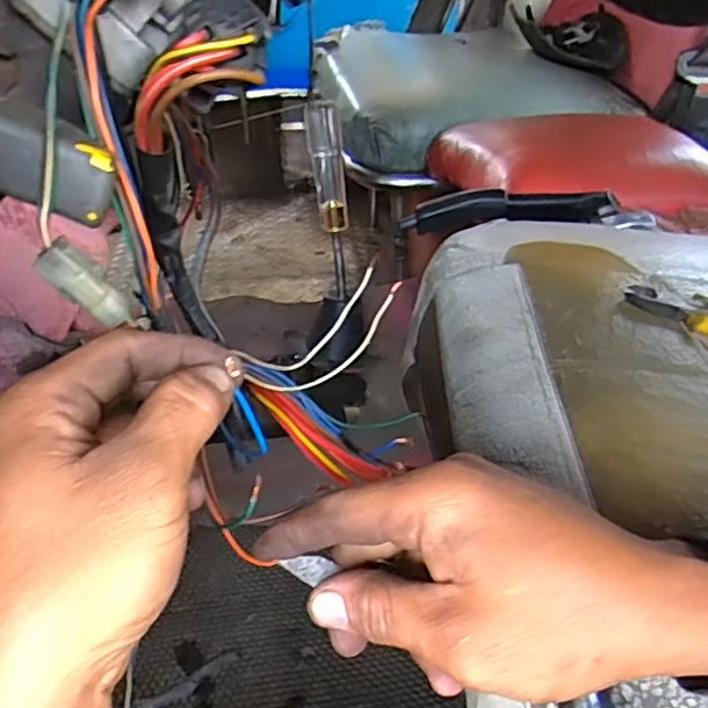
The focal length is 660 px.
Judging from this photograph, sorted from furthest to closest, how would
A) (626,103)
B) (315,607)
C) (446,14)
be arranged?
(446,14) → (626,103) → (315,607)

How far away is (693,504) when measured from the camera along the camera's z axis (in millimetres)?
326

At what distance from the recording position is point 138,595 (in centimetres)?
18.4

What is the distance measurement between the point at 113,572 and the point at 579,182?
636 mm

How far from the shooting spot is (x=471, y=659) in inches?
8.11

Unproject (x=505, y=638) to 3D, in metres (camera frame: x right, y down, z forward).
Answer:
(0.047, 0.088, 0.204)

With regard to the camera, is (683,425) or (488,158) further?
(488,158)

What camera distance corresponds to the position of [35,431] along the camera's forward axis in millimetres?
199

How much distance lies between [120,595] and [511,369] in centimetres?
29.8

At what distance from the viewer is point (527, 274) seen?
1.689 feet

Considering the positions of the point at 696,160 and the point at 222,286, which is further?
the point at 222,286

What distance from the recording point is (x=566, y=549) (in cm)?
21.0

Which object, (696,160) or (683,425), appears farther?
(696,160)

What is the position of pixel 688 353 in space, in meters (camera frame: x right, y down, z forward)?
(0.220, 0.000, 0.433)

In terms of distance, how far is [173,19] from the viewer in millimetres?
275

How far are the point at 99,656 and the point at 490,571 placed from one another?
4.60 inches

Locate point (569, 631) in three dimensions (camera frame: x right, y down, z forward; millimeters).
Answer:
(66, 85, 202)

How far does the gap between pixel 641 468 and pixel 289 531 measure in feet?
0.658

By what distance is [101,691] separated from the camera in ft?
0.620

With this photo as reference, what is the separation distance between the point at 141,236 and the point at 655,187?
62.1 centimetres

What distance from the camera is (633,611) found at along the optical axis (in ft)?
0.670

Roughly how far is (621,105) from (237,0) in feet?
2.837

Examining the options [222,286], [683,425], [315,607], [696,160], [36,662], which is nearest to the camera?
[36,662]
